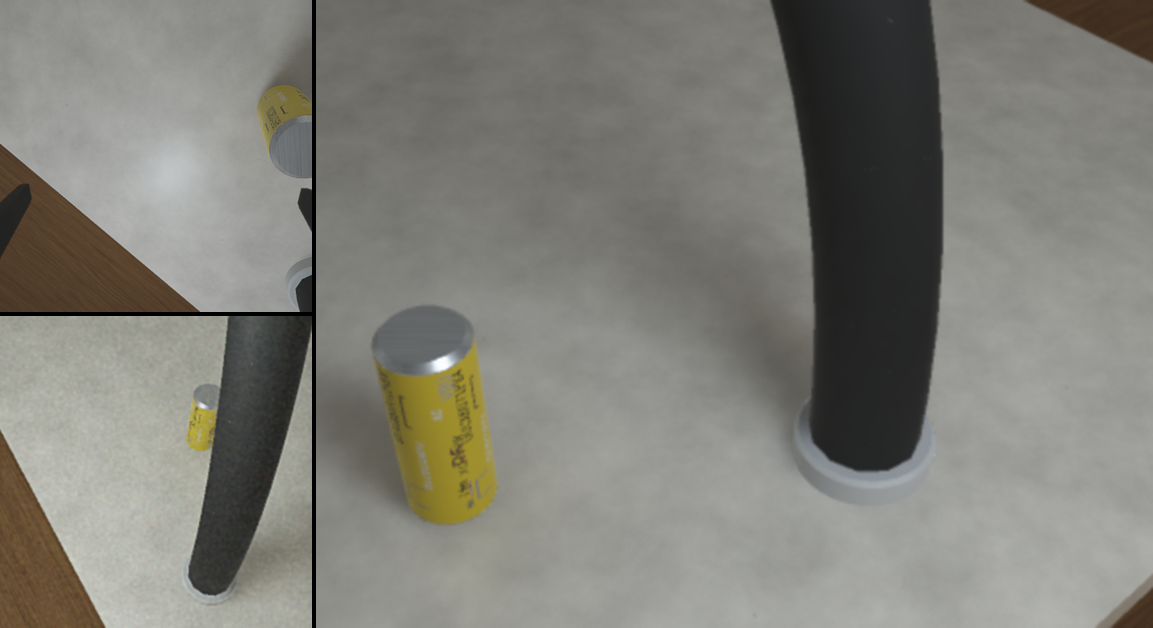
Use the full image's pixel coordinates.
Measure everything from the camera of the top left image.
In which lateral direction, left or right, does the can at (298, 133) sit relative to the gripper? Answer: Right
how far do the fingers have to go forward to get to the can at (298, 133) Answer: 144 mm
